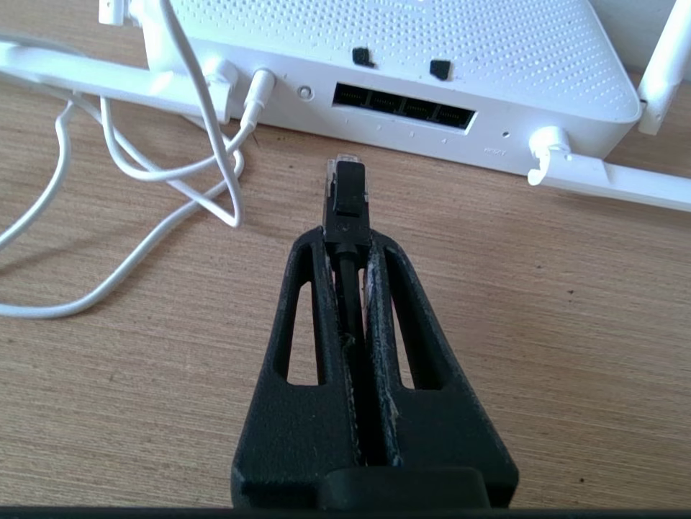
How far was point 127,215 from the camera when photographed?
166 mm

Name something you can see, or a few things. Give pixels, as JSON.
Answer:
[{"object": "ethernet cable", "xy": [345, 194]}]

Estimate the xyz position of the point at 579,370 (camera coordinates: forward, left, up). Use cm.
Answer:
(16.7, -7.9, -3.8)

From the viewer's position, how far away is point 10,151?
0.17 meters

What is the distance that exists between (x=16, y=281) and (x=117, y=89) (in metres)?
0.08

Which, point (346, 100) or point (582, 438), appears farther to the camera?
point (346, 100)

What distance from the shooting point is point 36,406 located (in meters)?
0.12

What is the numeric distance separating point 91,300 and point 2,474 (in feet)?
0.17

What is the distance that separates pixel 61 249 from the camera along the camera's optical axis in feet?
0.50

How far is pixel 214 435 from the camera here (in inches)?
5.06

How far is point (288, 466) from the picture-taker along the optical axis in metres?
0.07

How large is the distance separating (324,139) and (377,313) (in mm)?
131

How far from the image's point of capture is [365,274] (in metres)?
0.11

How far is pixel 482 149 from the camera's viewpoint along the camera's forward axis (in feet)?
0.69

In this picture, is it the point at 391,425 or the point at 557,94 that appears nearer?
the point at 391,425

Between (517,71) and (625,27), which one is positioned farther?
(625,27)

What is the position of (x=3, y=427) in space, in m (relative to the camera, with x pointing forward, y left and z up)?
(0.119, 0.093, -0.045)

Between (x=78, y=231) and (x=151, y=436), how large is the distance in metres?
0.08
